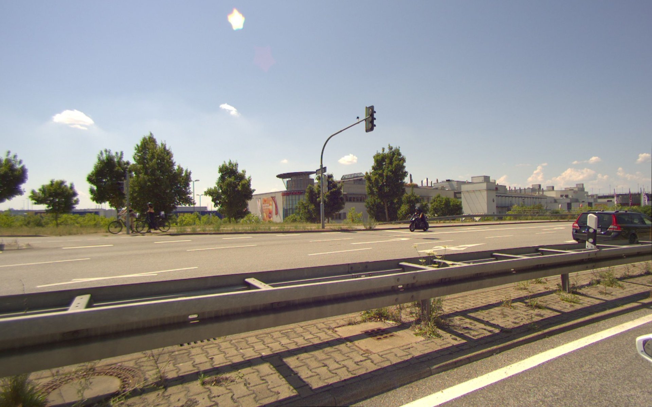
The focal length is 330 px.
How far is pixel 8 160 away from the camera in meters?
34.1

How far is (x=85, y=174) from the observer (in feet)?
113

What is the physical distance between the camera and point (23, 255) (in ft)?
30.2

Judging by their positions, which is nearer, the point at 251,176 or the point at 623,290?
the point at 623,290

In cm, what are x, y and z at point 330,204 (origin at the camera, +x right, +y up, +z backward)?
(28, 21, -3928)

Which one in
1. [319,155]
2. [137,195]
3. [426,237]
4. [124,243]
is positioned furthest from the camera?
[137,195]

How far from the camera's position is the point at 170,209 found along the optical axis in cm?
3015

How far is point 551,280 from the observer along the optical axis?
20.5 feet

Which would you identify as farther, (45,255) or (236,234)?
(236,234)

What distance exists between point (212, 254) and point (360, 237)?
740cm

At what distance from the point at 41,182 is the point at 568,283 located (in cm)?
5486

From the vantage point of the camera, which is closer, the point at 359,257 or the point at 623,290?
the point at 623,290

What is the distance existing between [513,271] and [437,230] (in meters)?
16.5

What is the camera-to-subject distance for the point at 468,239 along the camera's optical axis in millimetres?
15012

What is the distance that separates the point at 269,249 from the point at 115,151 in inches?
1306

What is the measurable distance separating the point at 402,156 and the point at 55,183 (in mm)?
43420

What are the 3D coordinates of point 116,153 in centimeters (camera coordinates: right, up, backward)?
(-2254, 537, -3551)

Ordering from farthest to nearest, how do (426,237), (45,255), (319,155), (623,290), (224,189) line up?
(224,189) > (319,155) > (426,237) > (45,255) > (623,290)

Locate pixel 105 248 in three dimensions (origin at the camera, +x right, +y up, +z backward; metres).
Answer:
(-7.26, -1.33, -10.91)

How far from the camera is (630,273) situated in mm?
7113

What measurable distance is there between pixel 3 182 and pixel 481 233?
45521 mm

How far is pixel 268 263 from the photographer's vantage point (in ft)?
28.0

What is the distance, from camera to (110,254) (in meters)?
9.58
